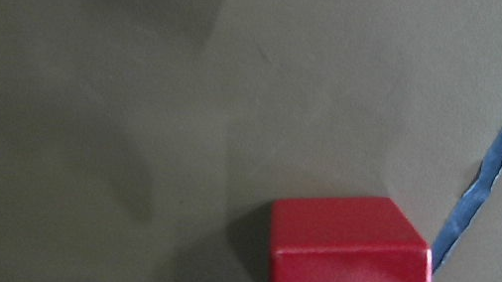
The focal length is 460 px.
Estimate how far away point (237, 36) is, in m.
0.182
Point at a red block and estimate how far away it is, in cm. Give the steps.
Location: (351, 259)
Edges: (272, 260), (430, 260)
Size in pixels = 430 - 272 = 158 px
Physical size: about 4.6 cm
Distance from the camera = focal length * physical size / size in pixels = 460 * 4.6 / 158 = 13.4 cm
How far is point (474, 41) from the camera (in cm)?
18.6
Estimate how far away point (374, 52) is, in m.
0.185
